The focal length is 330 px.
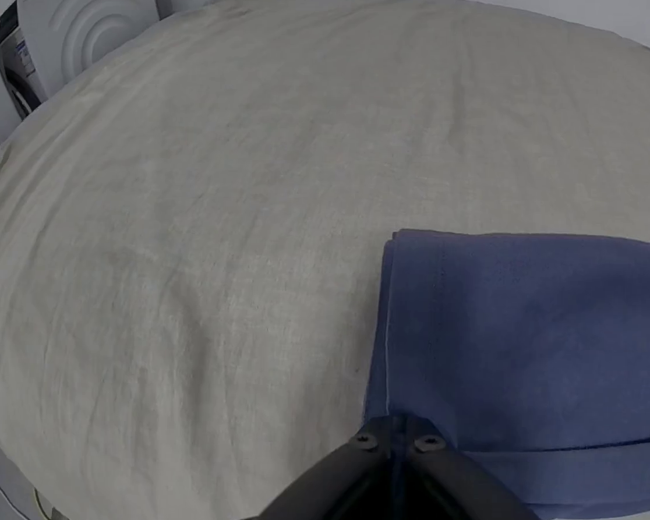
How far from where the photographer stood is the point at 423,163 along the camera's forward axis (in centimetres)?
20.1

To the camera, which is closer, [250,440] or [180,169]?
[250,440]

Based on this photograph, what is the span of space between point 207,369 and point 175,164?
0.170 meters

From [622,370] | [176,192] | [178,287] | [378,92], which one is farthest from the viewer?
[378,92]

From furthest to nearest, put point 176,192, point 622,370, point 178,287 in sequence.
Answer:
point 176,192
point 178,287
point 622,370

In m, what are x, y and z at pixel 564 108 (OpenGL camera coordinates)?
(0.221, 0.155, -0.239)

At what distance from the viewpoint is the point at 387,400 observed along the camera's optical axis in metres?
0.111

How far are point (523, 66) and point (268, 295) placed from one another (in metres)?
0.385

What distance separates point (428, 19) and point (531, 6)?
2.009 feet

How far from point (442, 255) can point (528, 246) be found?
0.138 feet

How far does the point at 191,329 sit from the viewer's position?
0.499 ft

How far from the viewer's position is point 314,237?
0.573 ft

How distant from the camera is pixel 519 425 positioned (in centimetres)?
10.0

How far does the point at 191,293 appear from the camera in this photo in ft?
0.539

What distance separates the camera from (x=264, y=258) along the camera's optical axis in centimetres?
17.1

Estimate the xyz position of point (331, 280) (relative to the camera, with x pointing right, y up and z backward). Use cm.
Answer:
(0.3, -1.0, -15.8)

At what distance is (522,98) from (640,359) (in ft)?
0.849

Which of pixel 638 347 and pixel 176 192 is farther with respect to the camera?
pixel 176 192

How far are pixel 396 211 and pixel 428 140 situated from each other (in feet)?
0.250

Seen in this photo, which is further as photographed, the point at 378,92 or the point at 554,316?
the point at 378,92

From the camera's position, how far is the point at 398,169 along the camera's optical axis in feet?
0.656

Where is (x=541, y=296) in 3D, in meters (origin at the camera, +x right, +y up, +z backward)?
(0.093, -0.015, -0.121)

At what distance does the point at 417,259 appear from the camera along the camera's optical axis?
0.468 ft
